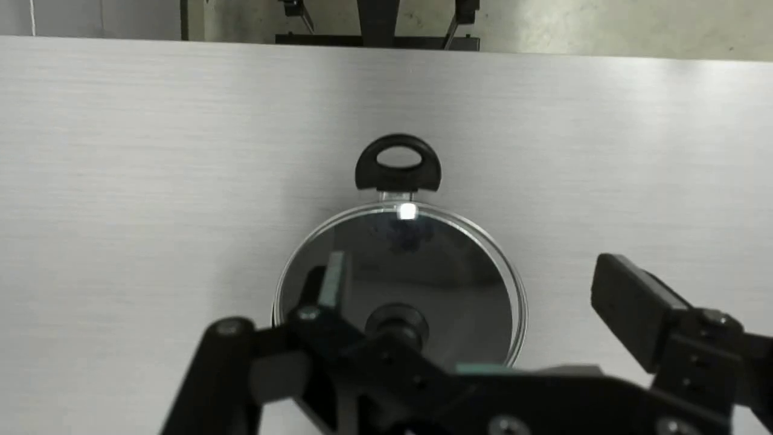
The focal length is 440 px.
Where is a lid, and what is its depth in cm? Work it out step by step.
Position in the image: (433, 292)
Edges: (323, 223), (518, 277)
Size in pixels = sqrt((518 - 323)^2 + (277 - 223)^2) = 202 px
True size ≈ 19.3 cm
Depth = focal length * true size / size in pixels = 440 * 19.3 / 202 = 42.0 cm
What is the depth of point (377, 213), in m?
0.428
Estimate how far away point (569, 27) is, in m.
1.198
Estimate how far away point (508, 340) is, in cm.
44.0
